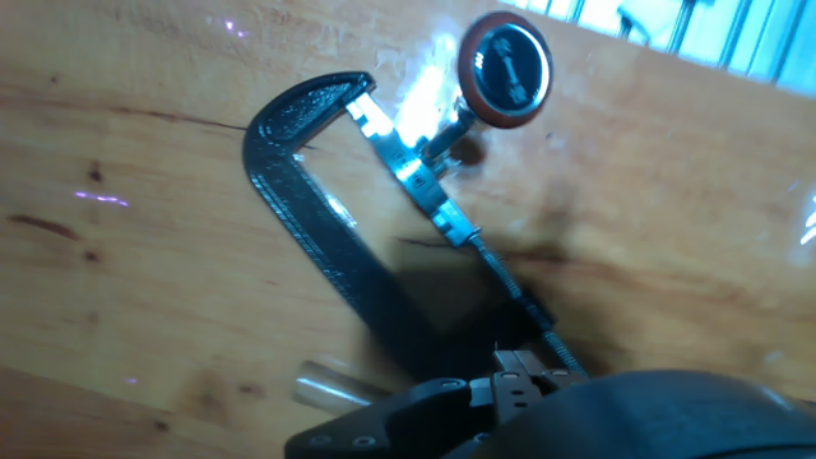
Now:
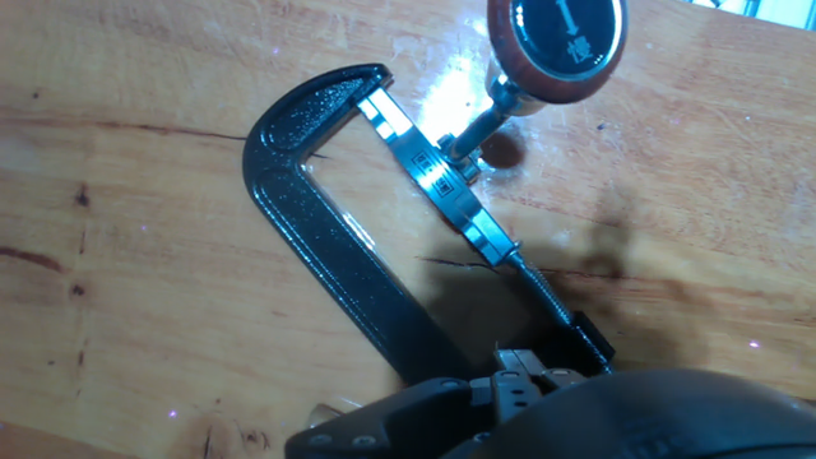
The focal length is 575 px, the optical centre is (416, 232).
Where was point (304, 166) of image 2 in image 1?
[296, 155]
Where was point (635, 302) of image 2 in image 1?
[575, 281]
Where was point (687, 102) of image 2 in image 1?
[624, 115]
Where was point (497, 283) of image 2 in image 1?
[459, 261]
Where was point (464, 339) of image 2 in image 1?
[430, 309]
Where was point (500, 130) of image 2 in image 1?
[465, 135]
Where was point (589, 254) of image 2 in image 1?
[538, 240]
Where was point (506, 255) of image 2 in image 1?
[468, 238]
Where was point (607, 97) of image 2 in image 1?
[555, 111]
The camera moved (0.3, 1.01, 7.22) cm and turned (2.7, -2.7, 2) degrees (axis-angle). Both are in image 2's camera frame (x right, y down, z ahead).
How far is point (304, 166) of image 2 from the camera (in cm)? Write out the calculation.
In image 1: (296, 155)
Lens distortion: small
With the camera's turn undone = (296, 155) rotated by (-2.7, 2.7, -2) degrees = (322, 187)
Disparity in y = 187 - 166 = 21 px
Pixels from centre = 187 - 232 = -45 px
Depth = (focal length × move down - pixels from centre × move ahead) / disparity = (575 × 1.01 - (-45) × 7.22) / 21 = (580.75 - (-324.9)) / 21 = 905.65 / 21 = 43.1 cm
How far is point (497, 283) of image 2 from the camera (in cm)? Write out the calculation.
In image 1: (459, 261)
Lens distortion: small
With the camera's turn undone = (459, 261) rotated by (-2.7, 2.7, -2) degrees = (488, 286)
Disparity in x = 488 - 497 = -9 px, too small to triangulate
Estimated depth ≈ 43.7 cm
